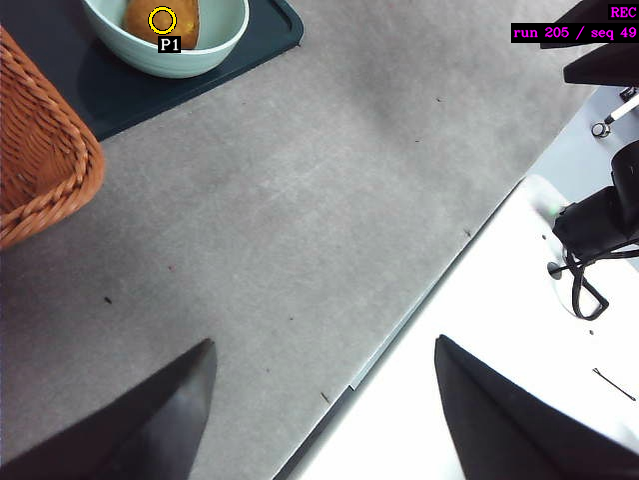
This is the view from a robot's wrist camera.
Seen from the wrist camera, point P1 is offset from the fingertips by 121 millimeters left.
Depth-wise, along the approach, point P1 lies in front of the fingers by 262 millimeters.
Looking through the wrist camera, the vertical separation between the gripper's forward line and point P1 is 105 millimeters up.
